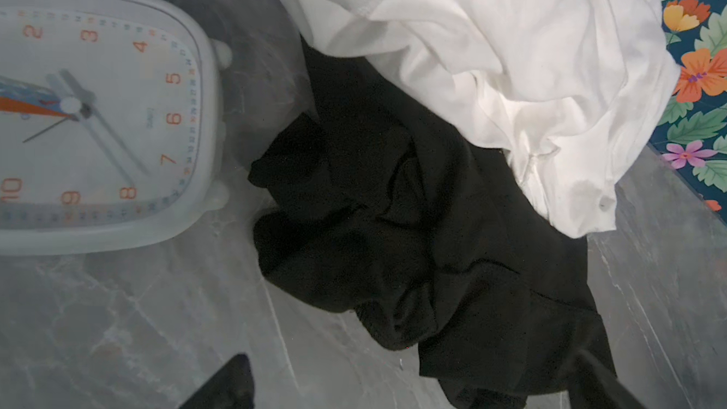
To line up with the cloth located at [394, 232], the gripper should sidestep left.
To place the white rounded-square clock at the cloth located at [394, 232], the robot would have to move it horizontally to the right in the image.
For the white rounded-square clock versus the cloth located at [394, 232] in the camera frame, the vertical direction is up.
toward the cloth located at [394, 232], the camera-relative depth direction for the white rounded-square clock: farther
